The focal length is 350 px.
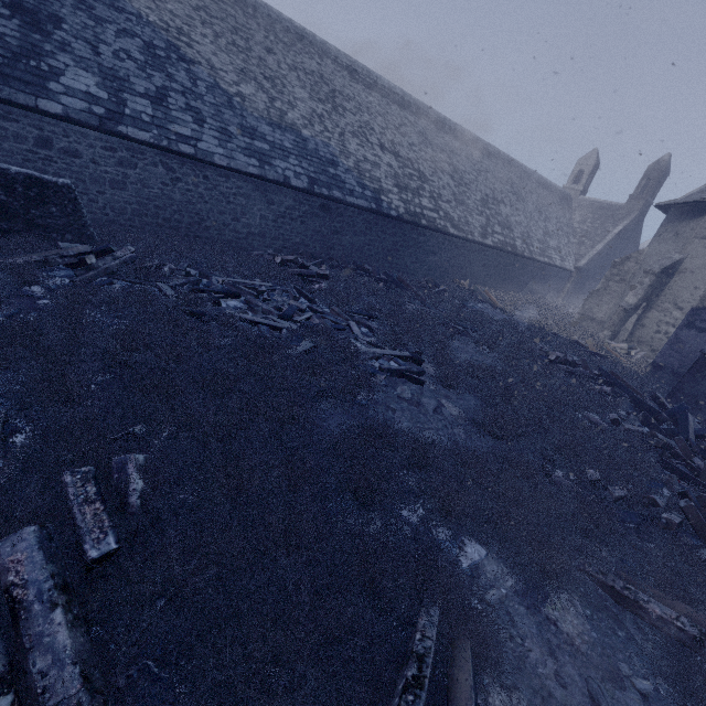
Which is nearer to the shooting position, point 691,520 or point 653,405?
point 691,520

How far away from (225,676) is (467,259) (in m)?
20.8

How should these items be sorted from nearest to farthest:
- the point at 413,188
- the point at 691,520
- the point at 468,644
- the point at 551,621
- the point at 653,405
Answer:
1. the point at 468,644
2. the point at 551,621
3. the point at 691,520
4. the point at 653,405
5. the point at 413,188

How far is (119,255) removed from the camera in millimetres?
8211

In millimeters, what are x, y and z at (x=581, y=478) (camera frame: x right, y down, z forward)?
(3678, 2012, 5672)

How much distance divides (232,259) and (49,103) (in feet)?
18.0

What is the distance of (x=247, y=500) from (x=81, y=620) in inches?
51.6

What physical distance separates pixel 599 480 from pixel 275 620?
5419mm

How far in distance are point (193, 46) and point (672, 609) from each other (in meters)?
17.6

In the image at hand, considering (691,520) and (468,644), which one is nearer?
(468,644)

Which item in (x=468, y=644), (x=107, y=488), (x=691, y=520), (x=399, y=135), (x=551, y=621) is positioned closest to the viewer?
(x=468, y=644)

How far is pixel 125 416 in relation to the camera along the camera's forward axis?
416cm

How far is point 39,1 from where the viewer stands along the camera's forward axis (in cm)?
917

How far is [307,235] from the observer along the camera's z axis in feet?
46.1

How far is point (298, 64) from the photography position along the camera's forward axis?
1503 cm

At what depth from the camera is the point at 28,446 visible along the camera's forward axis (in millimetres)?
3314

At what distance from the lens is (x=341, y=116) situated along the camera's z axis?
1564cm

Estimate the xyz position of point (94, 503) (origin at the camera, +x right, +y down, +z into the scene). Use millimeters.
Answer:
(-2104, 1225, 2871)

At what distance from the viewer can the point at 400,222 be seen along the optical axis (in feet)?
53.5

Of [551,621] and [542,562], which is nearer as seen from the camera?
[551,621]

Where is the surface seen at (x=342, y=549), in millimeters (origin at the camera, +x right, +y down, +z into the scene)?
(-98, 1843, 3305)

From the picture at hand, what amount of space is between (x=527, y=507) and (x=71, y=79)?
13809mm

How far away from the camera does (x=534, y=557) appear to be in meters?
4.15
